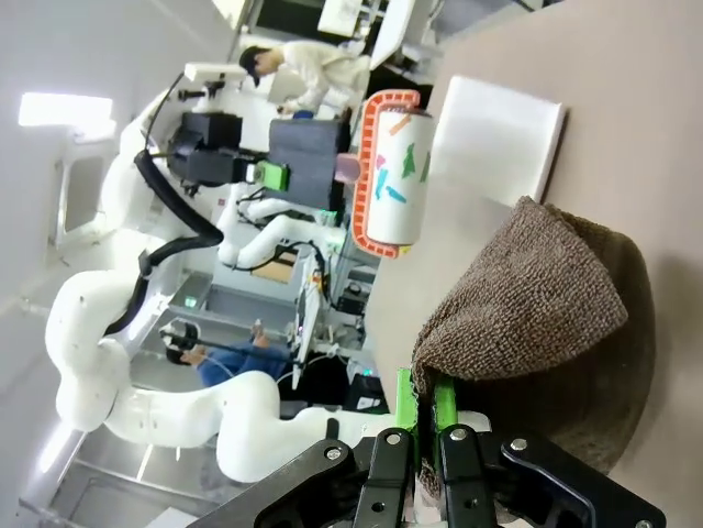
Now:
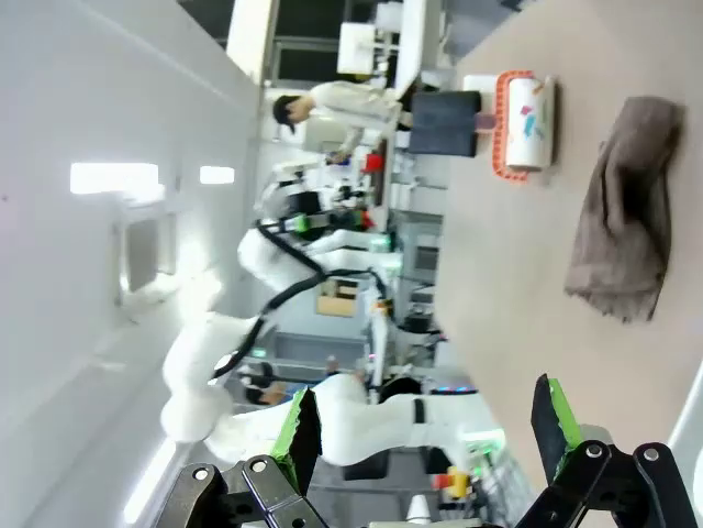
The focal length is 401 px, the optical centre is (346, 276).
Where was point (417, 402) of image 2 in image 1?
[332, 421]
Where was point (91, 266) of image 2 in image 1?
[28, 202]
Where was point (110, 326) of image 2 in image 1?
[40, 265]
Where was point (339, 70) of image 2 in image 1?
[320, 28]
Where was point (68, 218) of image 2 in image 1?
[10, 149]
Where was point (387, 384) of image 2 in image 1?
[311, 362]
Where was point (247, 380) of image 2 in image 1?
[169, 339]
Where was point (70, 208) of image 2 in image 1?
[14, 139]
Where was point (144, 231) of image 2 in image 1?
[88, 169]
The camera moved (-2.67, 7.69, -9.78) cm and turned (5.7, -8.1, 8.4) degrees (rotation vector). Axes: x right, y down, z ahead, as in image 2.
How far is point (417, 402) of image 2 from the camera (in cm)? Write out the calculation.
In image 1: (332, 421)
Lens distortion: small
Corrected for the turn = (332, 421) rotated by (-5.7, 8.1, -8.4) degrees = (415, 466)
Disparity in y = 466 - 402 = 64 px
Pixels from centre = 466 - 276 = 190 px
Depth = (focal length * move down - pixels from centre * move ahead) / disparity = (401 * 7.69 - 190 * (-9.78)) / 64 = (3083.69 - (-1858.2)) / 64 = 4941.89 / 64 = 77.2 cm
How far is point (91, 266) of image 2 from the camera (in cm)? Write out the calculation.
In image 1: (28, 202)
Lens distortion: too large to triangulate
Depth: about 217.7 cm
